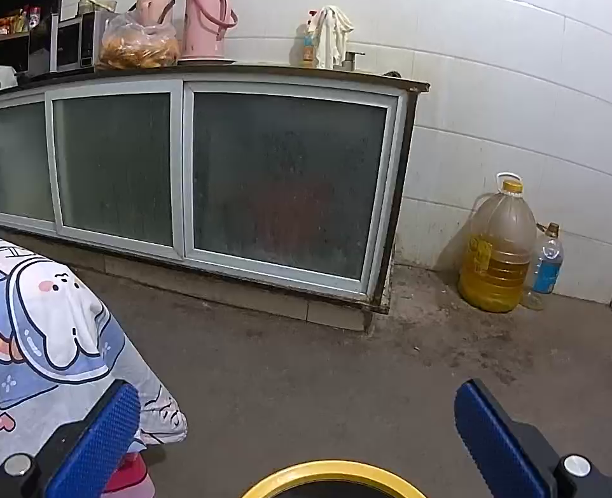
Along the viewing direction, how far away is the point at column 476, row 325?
1257 mm
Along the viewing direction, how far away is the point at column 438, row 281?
1537 mm
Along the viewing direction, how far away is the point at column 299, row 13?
1344 mm
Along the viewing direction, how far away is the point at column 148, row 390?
529 mm
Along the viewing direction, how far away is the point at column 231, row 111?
1009 mm
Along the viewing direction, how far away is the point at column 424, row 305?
1355 mm
